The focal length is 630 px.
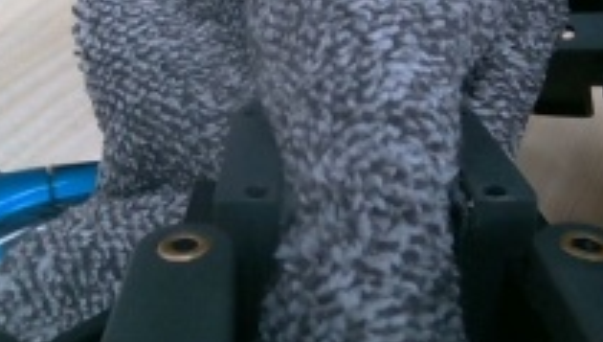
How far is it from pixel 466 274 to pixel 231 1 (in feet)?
0.24

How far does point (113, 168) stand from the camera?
11.7 centimetres

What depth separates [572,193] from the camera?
0.21m

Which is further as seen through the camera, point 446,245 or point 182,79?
point 182,79

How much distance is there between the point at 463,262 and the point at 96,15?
92 mm

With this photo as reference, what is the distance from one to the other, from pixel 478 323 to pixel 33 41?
0.504ft

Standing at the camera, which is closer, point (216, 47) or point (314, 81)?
point (314, 81)

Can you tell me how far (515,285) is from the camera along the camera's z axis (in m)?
0.07

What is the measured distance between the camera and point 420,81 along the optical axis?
0.08 m

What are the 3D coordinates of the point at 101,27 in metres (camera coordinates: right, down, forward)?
(-0.041, -0.030, 0.125)

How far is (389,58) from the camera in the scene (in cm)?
7.7

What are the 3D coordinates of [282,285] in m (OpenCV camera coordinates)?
(-0.002, 0.013, 0.073)

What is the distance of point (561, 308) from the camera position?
0.06 m

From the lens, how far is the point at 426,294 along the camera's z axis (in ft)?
0.23

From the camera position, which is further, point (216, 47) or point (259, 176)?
point (216, 47)

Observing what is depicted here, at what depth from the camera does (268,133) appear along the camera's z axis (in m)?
0.09

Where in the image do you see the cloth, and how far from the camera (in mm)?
[357,53], 78 mm
